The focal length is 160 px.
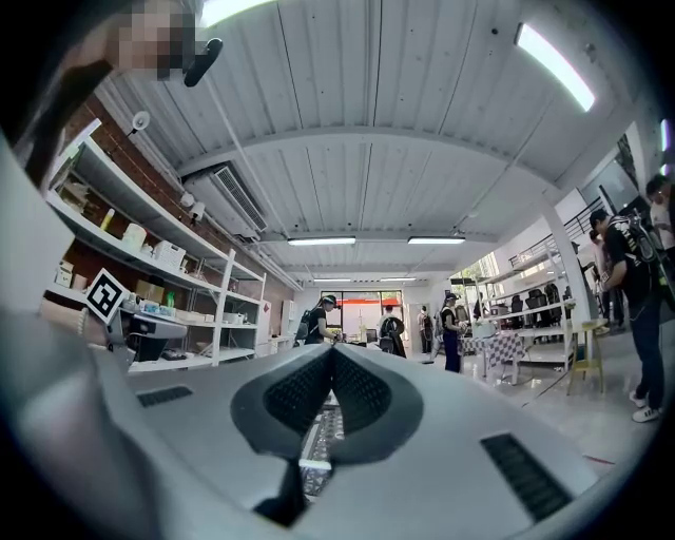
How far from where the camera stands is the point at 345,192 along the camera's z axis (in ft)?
7.242

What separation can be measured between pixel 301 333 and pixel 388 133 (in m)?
2.508

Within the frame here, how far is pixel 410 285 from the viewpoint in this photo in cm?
550.6

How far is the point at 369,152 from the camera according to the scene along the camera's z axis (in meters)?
1.596

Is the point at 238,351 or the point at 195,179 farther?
the point at 238,351

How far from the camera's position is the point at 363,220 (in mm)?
2839

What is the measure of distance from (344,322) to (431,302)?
10.733 feet

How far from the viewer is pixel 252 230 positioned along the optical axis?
2594mm

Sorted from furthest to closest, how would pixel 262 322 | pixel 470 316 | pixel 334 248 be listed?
pixel 470 316, pixel 334 248, pixel 262 322

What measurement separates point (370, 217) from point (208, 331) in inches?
133.68

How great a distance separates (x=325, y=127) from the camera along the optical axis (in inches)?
51.98

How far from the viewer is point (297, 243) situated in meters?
2.780

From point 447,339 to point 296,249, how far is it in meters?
3.739

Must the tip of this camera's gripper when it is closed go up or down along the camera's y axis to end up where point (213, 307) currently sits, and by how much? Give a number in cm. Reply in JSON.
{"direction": "down", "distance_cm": 66.6}

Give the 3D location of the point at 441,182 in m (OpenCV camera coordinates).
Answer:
(1.518, -1.168, 1.870)

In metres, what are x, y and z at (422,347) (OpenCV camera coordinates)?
(3.063, 2.892, 4.787)

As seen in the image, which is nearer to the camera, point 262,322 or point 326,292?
point 262,322

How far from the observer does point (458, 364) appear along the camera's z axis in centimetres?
208.7

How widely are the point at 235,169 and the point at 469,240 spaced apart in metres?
4.508

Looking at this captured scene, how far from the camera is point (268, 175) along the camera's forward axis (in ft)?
6.249

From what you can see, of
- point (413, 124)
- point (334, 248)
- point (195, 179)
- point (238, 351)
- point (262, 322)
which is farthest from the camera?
point (334, 248)

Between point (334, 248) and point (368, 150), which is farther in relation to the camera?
point (334, 248)

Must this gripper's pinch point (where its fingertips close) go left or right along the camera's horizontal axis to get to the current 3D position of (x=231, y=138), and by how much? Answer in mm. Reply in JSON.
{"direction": "left", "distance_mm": 1166}

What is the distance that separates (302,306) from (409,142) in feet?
17.264

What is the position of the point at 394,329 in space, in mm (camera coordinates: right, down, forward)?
(571, 615, 1396)

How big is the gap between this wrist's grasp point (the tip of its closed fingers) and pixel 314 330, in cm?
209.3

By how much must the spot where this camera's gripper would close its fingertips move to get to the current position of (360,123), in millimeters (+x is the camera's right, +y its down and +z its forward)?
(263, -1477, 1177)
